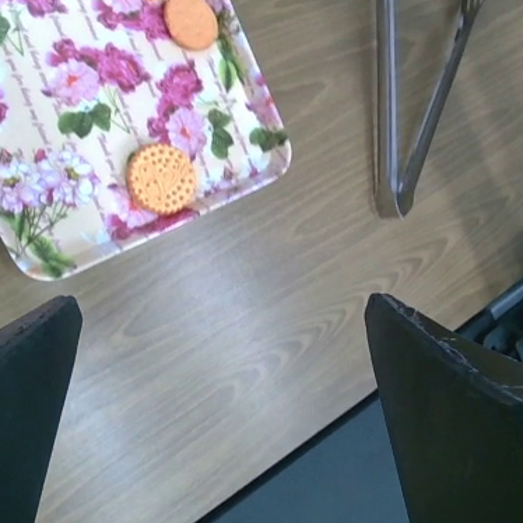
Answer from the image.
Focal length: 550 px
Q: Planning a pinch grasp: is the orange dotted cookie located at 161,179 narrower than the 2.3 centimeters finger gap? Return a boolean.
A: False
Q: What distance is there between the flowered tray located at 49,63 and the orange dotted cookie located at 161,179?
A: 10.5 centimeters.
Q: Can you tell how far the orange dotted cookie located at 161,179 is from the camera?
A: 37.2 centimeters.
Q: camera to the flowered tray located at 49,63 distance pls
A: 35.8 centimeters.
